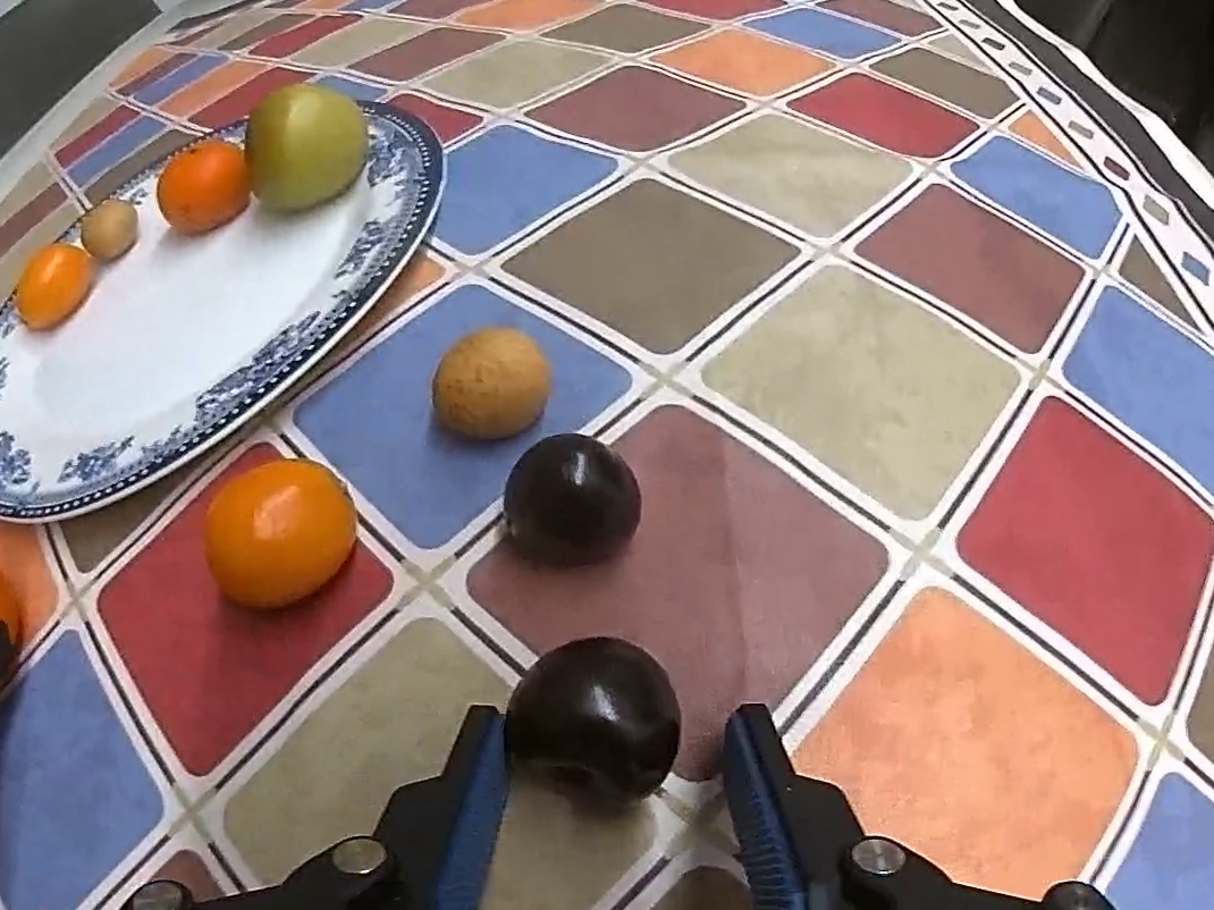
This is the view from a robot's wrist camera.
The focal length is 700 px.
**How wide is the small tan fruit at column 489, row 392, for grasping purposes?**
roughly 27 millimeters

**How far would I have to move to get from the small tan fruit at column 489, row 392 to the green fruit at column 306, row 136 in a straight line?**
Close to 134 millimeters.

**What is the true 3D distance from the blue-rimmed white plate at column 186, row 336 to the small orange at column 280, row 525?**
Straight line: 117 millimeters.

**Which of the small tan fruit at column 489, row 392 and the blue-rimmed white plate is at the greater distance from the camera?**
The blue-rimmed white plate is farther.

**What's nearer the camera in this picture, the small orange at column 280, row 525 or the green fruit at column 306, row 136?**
The small orange is closer.

